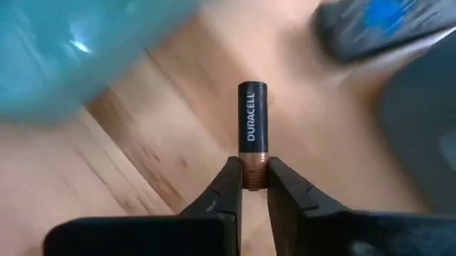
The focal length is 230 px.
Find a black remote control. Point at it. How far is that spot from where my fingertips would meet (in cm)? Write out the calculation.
Where the fingertips would meet: at (254, 168), depth ≈ 10.9 cm
Black remote control: at (365, 27), depth ≈ 13.3 cm
Forward = object depth - fingertip depth = 13.3 - 10.9 = 2.4 cm
Right of the fingertips ≈ 6.7 cm
Down from the fingertips ≈ -7.8 cm
Distance = √(forward² + right² + down²) = √(2.4² + 6.7² + (-7.8)²) = 10.6 cm
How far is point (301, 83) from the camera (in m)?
0.144
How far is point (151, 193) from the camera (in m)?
0.121
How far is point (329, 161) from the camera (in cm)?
14.1
